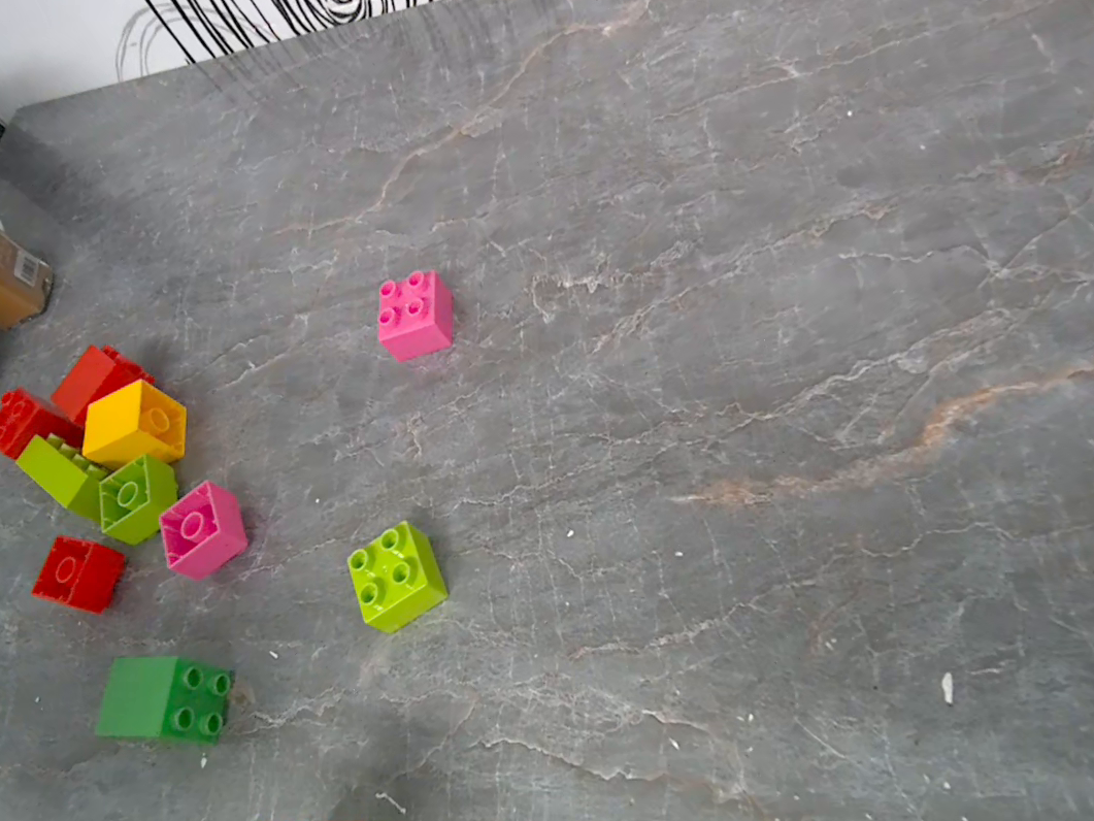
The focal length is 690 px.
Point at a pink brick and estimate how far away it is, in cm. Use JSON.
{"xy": [413, 317], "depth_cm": 33.7}
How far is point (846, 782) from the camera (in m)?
0.225
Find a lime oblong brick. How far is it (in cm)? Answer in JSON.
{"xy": [393, 570], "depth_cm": 28.7}
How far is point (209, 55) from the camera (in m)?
0.554
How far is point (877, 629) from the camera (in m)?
0.237
